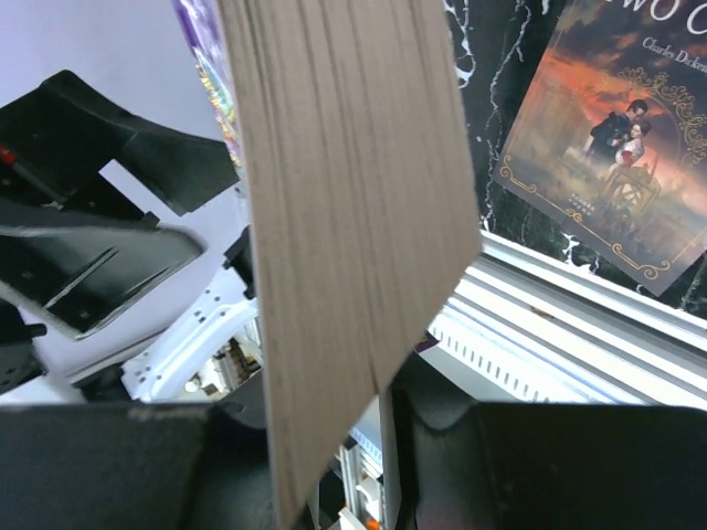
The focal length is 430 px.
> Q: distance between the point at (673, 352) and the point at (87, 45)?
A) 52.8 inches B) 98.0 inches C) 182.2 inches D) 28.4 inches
D) 28.4 inches
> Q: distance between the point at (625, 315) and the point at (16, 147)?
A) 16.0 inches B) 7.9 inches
A) 16.0 inches
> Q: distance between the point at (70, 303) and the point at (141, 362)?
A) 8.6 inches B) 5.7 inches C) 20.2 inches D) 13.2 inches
D) 13.2 inches
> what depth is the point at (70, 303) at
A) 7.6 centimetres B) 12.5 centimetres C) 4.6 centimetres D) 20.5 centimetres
D) 20.5 centimetres
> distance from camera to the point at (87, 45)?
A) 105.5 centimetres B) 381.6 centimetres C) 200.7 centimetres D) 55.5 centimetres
D) 55.5 centimetres
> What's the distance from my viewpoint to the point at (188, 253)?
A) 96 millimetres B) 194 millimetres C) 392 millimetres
B) 194 millimetres
